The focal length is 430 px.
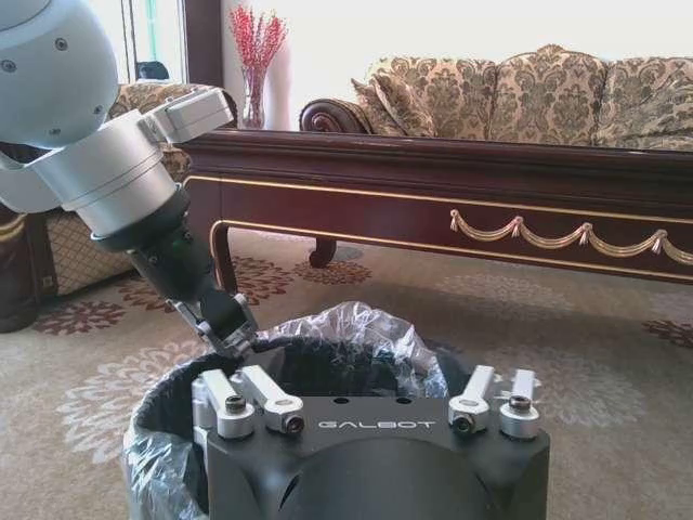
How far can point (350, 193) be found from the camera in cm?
82.4

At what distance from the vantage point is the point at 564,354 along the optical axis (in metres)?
1.06

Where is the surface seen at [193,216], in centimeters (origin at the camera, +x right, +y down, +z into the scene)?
(-33.8, -10.6, 96.5)

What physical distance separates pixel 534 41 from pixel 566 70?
1.238ft

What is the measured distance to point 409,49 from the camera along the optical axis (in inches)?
103.13

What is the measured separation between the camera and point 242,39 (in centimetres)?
270.1

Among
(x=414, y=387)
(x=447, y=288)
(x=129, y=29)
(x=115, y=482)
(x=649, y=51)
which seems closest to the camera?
(x=414, y=387)

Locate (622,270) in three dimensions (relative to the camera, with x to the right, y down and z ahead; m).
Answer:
(0.477, 0.013, 0.716)

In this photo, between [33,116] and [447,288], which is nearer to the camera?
[33,116]

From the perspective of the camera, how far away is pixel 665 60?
201.4 centimetres

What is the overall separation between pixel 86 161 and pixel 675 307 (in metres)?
1.74

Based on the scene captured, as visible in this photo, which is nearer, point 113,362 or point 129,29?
point 113,362

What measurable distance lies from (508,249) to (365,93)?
1.52 meters

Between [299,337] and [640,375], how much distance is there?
0.97 metres

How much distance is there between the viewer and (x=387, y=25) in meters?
2.63

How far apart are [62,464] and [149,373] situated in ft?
0.87

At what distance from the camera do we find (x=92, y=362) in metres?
0.93

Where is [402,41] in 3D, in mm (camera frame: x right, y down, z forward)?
(376, -1375, 2623)

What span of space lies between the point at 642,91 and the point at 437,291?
5.062ft

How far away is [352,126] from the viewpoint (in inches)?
76.22

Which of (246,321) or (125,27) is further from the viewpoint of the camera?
(125,27)

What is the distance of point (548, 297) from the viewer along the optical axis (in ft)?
4.77

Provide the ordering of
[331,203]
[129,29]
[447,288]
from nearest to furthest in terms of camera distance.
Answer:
[331,203], [447,288], [129,29]
